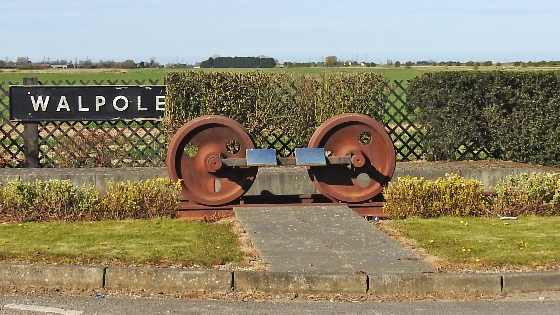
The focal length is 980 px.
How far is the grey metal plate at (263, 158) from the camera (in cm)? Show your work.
Edge pixels: (246, 157), (276, 156)
Physical size: about 35.7 cm
Size in pixels = sqrt((276 - 246)^2 + (157 - 156)^2) = 30 px
Depth = focal length * physical size / size in pixels = 980 * 35.7 / 30 = 1166.2 cm
